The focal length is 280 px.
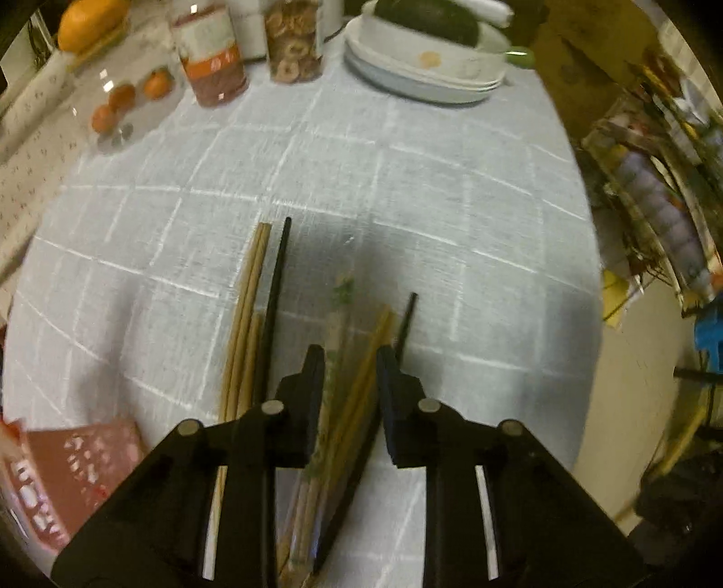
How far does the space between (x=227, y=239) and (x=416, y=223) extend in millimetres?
125

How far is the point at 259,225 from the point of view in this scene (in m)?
0.169

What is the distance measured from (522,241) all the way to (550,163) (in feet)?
0.394

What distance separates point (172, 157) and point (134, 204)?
53mm

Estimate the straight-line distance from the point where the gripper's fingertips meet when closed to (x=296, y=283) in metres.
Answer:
0.057

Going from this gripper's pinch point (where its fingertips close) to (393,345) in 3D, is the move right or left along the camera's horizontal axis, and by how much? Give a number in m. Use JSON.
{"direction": "right", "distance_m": 0.025}

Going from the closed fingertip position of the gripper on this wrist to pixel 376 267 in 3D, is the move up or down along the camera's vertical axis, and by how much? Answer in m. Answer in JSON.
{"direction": "up", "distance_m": 0.045}

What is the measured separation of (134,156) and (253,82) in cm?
14.3

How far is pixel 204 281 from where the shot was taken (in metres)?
0.159

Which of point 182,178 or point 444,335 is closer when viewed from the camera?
point 444,335

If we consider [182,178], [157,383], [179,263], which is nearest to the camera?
[157,383]

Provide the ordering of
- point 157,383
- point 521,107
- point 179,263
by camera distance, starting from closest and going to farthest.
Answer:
point 157,383, point 179,263, point 521,107

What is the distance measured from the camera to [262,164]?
18.6 cm

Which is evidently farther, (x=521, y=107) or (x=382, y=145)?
(x=521, y=107)

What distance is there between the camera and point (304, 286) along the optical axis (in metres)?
0.161

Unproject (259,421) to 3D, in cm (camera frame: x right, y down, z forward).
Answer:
(-2.5, 3.8, 6.8)

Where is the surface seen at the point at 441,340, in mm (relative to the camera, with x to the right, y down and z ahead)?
(54, 33, 155)

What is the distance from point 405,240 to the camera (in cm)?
17.3

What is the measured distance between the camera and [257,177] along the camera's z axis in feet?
0.599

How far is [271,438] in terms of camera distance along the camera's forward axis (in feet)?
0.216

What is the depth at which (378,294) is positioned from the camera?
6.36 inches

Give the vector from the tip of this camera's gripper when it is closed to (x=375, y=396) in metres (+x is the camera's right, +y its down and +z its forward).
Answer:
(0.015, 0.026, 0.013)

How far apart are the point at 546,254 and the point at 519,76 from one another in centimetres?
30.8

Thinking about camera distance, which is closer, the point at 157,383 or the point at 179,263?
the point at 157,383

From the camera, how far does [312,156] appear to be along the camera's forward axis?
190 millimetres

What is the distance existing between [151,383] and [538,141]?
401 mm

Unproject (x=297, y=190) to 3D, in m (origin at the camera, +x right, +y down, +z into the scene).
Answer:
(-0.036, -0.065, 0.180)
